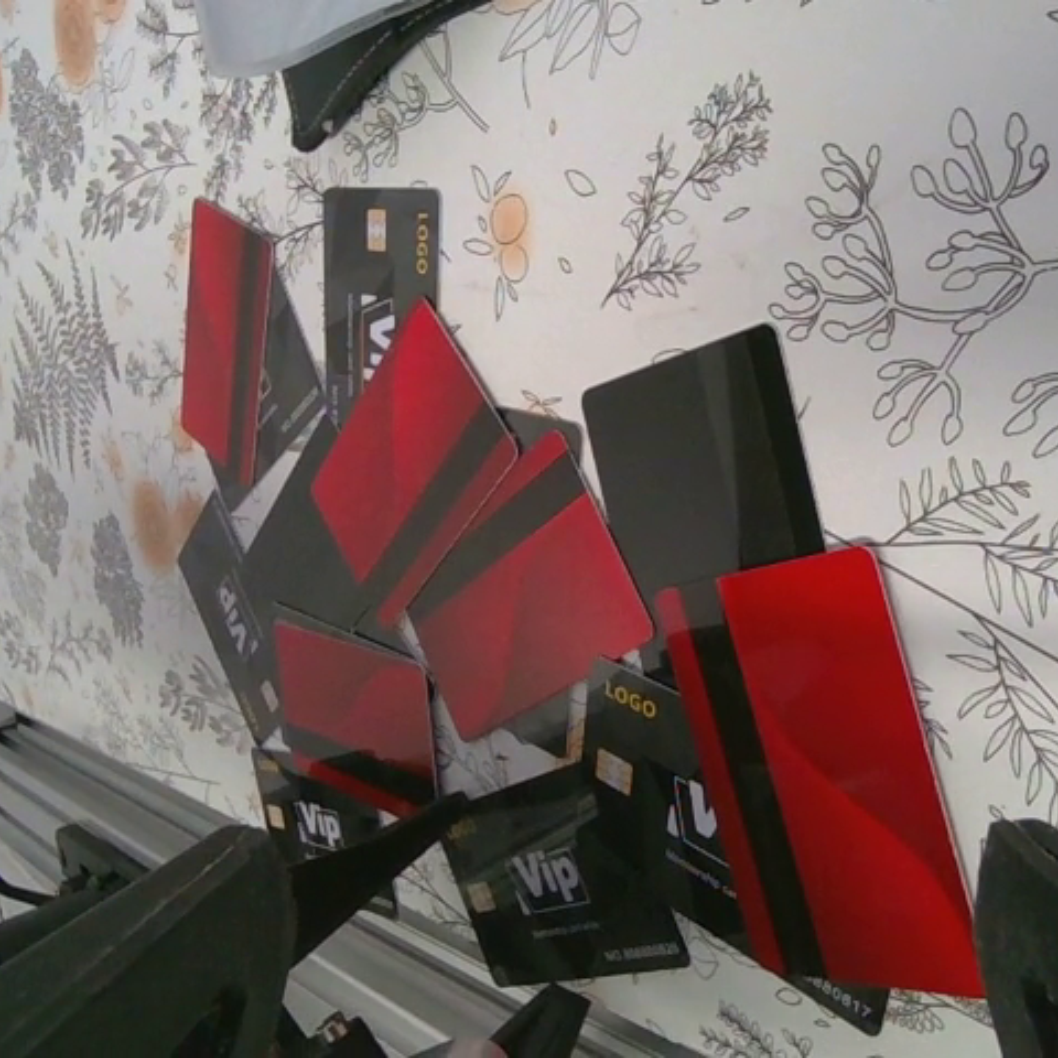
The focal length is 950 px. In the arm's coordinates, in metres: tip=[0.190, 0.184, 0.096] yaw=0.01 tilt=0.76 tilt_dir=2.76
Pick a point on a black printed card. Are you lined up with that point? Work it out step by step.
Black printed card: at (642, 754)
Going straight down, the gripper lands at: (999, 663)
Error right in the picture ~ -0.080 m
Error up in the picture ~ -0.038 m
Picture right, in the arm's axes = (cos(yaw), sin(yaw)) = (cos(0.01), sin(0.01)) = (1.000, 0.010)
Picture up, in the arm's axes = (-sin(yaw), cos(yaw)) = (-0.010, 1.000)
Move = error right * picture right + error up * picture up = -0.080 * (1.000, 0.010) + (-0.038) * (-0.010, 1.000) = (-0.080, -0.039) m
New position = tip + move = (0.190, 0.184) + (-0.080, -0.039) = (0.110, 0.145) m
Distance to move = sqrt((-0.080)**2 + (-0.039)**2) = 0.089 m
Lined up (within 0.02 m)? 0.089 >= 0.02, so no
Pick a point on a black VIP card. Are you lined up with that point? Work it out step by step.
Black VIP card: at (569, 924)
Going straight down, the gripper lands at: (999, 663)
Error right in the picture ~ -0.109 m
Error up in the picture ~ -0.094 m
Picture right, in the arm's axes = (cos(yaw), sin(yaw)) = (cos(0.01), sin(0.01)) = (1.000, 0.010)
Picture up, in the arm's axes = (-sin(yaw), cos(yaw)) = (-0.010, 1.000)
Move = error right * picture right + error up * picture up = -0.109 * (1.000, 0.010) + (-0.094) * (-0.010, 1.000) = (-0.108, -0.095) m
New position = tip + move = (0.190, 0.184) + (-0.108, -0.095) = (0.082, 0.089) m
Distance to move = sqrt((-0.108)**2 + (-0.095)**2) = 0.144 m
Lined up (within 0.02 m)? 0.144 >= 0.02, so no
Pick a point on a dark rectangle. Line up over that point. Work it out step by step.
Dark rectangle: at (693, 430)
Going straight down, the gripper lands at: (999, 663)
Error right in the picture ~ -0.064 m
Error up in the picture ~ 0.038 m
Picture right, in the arm's axes = (cos(yaw), sin(yaw)) = (cos(0.01), sin(0.01)) = (1.000, 0.010)
Picture up, in the arm's axes = (-sin(yaw), cos(yaw)) = (-0.010, 1.000)
Move = error right * picture right + error up * picture up = -0.064 * (1.000, 0.010) + 0.038 * (-0.010, 1.000) = (-0.064, 0.037) m
New position = tip + move = (0.190, 0.184) + (-0.064, 0.037) = (0.126, 0.221) m
Distance to move = sqrt((-0.064)**2 + 0.037**2) = 0.074 m
Lined up before the move (within 0.02 m)? 0.074 >= 0.02, so no
